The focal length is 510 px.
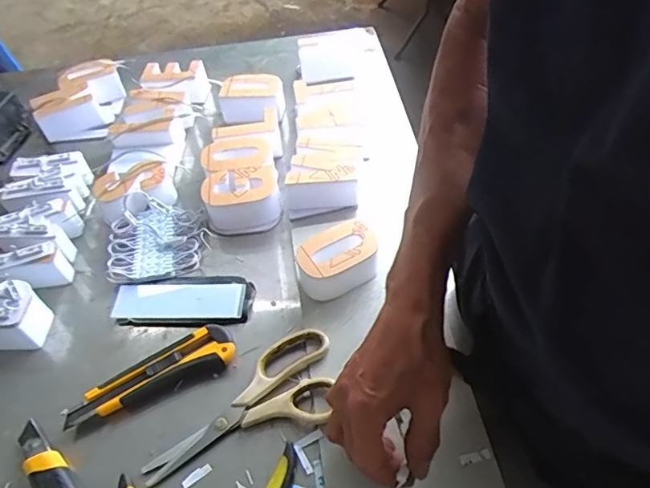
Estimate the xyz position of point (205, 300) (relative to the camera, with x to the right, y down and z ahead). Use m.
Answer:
(-0.122, 0.058, 0.528)

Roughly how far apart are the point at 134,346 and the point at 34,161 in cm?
29.0

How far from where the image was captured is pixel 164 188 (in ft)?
2.04

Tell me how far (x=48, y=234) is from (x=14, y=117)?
282 millimetres

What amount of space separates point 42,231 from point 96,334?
0.13 m

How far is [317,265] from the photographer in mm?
502

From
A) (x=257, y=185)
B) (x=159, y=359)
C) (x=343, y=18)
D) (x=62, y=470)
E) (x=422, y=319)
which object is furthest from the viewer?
(x=343, y=18)

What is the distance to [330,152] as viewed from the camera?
2.018 ft

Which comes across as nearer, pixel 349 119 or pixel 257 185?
pixel 257 185

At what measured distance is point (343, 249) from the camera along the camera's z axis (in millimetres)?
514

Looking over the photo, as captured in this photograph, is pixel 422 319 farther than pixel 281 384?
No

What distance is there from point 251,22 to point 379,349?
2562 millimetres

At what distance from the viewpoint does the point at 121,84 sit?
2.555 feet

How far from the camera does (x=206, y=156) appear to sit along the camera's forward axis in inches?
24.48

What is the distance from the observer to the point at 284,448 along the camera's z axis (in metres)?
0.43

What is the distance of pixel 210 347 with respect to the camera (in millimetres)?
482

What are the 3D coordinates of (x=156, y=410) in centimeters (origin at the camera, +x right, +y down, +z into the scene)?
(-15.4, 15.2, 46.9)

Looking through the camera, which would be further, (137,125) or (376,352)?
(137,125)

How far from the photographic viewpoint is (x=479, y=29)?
1.252 feet

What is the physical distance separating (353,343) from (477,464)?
15.1cm

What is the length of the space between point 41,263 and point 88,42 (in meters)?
2.31

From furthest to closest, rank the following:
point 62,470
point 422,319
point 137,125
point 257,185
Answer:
point 137,125 > point 257,185 > point 62,470 > point 422,319

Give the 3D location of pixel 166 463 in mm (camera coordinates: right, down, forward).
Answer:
(-133, 185, 432)
